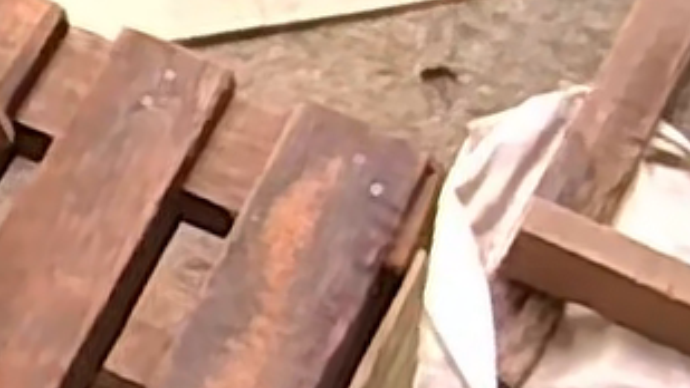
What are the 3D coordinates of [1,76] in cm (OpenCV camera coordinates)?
(-15.5, -5.3, 65.4)

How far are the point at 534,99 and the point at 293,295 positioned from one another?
506mm

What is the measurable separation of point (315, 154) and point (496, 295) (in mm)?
374

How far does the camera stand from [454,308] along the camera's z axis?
96.8 cm

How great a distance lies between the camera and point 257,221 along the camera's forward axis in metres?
0.614

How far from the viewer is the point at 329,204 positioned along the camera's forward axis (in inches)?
24.41

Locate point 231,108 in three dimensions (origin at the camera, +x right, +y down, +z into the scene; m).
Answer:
(-0.052, -0.039, 0.662)

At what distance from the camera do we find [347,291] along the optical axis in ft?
1.985

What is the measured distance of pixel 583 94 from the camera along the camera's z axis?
1.050 m

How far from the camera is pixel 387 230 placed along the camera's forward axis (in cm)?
62.1

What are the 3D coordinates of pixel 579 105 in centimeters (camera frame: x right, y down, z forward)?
(16.9, -6.3, 104.5)

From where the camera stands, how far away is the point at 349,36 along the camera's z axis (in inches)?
44.27

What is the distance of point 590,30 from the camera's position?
3.654 ft

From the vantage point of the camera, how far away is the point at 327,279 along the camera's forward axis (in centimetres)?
60.6
